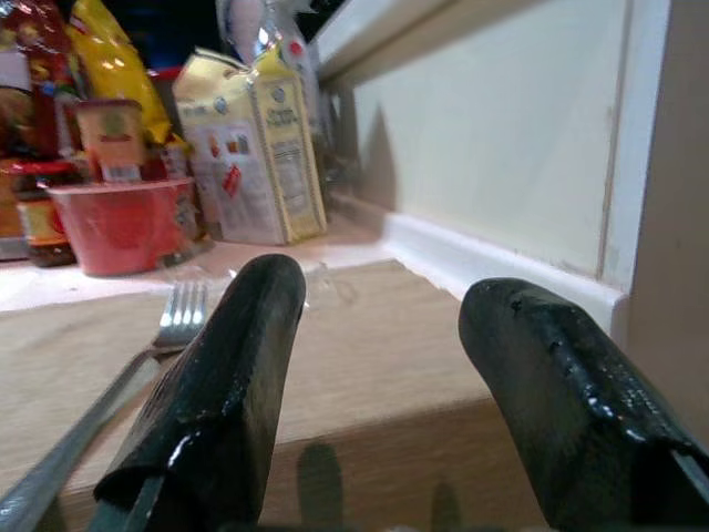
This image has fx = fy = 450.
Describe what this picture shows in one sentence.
Two dark gripper fingers reach over a wood-look surface where a fork lies, with a reddish tub, a carton, jars and packaged food grouped behind it beside a pale wall.
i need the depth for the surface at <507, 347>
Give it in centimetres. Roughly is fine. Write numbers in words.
eight centimetres
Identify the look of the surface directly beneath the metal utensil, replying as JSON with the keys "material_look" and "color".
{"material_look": "wood grain", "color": "light brown"}
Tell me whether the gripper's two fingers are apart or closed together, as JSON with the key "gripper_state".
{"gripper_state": "apart"}
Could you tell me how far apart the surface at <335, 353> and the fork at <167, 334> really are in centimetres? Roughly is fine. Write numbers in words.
eleven centimetres
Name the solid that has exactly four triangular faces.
A tetrahedron
